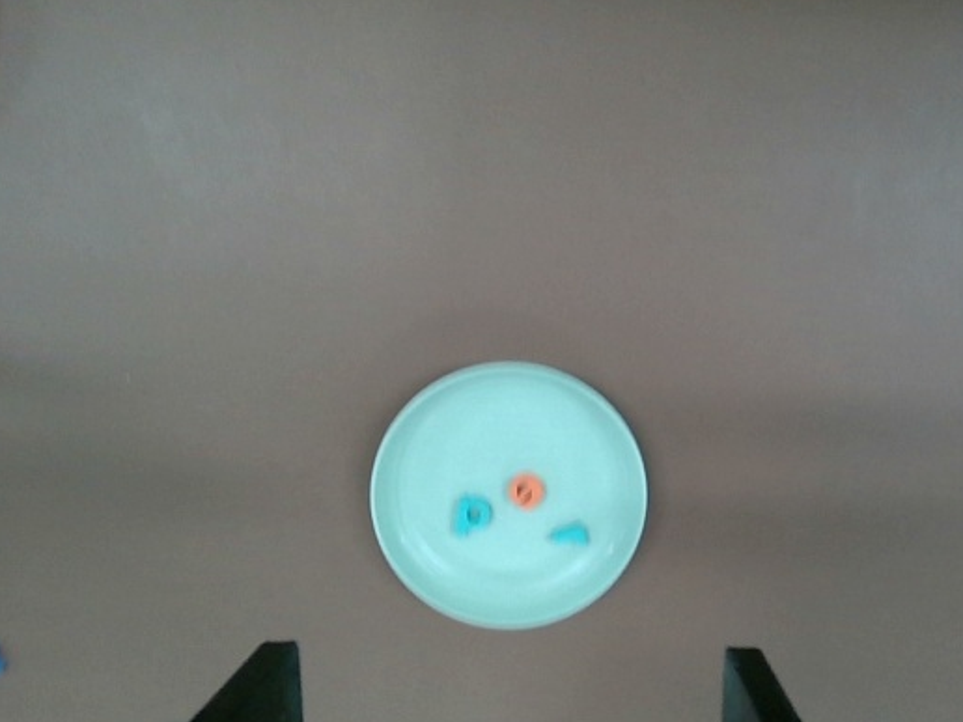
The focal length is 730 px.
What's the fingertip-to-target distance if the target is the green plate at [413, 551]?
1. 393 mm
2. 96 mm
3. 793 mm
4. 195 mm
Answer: 1
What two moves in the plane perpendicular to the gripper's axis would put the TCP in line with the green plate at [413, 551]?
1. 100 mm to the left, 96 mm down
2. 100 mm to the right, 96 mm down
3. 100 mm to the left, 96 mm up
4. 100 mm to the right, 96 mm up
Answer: 1
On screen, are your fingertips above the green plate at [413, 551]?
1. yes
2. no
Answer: 2
